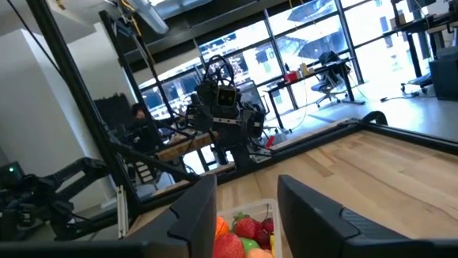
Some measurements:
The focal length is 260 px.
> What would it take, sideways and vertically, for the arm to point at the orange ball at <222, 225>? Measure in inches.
Left by 0.9 inches / down by 8.1 inches.
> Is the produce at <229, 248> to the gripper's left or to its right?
Left.
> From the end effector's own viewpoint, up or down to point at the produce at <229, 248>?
Down.
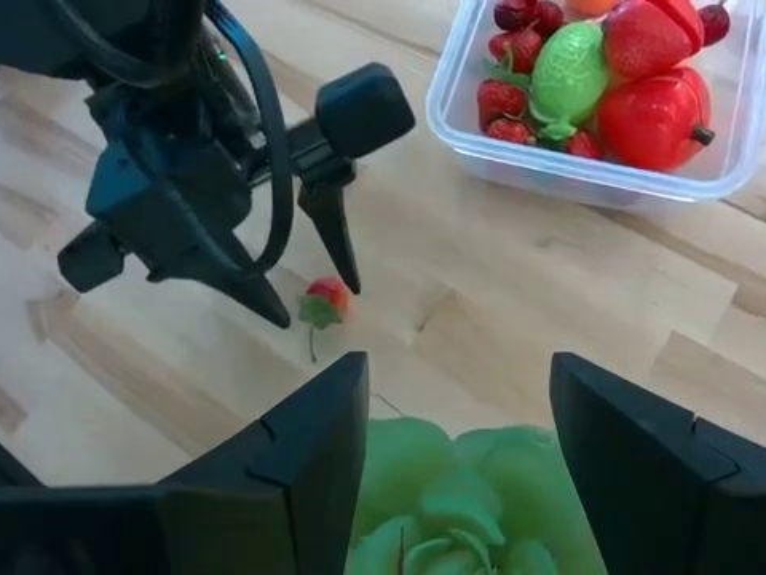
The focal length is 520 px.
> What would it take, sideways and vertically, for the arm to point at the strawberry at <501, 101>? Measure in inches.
Right by 1.4 inches / up by 1.9 inches.
